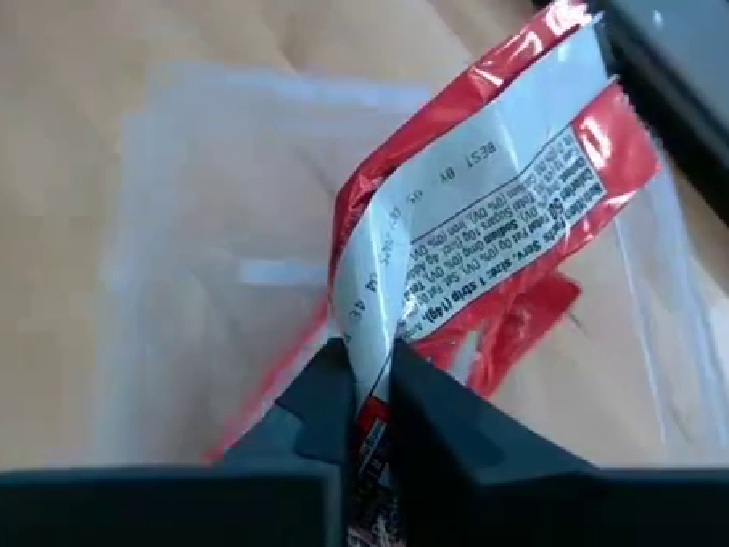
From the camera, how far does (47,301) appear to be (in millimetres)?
183

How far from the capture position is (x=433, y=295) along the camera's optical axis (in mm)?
103

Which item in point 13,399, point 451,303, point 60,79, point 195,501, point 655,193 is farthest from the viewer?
point 655,193

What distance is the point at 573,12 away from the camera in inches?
4.25

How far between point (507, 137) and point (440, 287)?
32 millimetres

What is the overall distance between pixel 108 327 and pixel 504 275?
0.15 m

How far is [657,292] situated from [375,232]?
197mm

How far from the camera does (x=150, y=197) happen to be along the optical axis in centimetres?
20.6

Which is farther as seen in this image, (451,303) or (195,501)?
(451,303)

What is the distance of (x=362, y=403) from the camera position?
0.09m

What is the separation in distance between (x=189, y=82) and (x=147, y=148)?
0.127 feet

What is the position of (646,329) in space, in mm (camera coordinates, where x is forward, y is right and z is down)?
(234, 122, 24)

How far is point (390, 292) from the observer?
93 mm

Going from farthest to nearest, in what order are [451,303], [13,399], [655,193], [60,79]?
[655,193], [60,79], [13,399], [451,303]

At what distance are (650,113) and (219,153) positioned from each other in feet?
0.70

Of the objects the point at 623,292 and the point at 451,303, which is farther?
the point at 623,292

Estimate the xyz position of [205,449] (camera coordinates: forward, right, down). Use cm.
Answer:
(17.9, -5.6, 6.2)

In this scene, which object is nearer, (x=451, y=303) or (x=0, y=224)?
(x=451, y=303)

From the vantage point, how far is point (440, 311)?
0.10 meters

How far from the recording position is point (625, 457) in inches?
8.32

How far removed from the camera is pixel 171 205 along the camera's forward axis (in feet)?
0.68

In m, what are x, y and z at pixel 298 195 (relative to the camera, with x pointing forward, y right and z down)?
(0.221, -0.029, -0.033)

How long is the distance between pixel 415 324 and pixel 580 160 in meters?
0.05
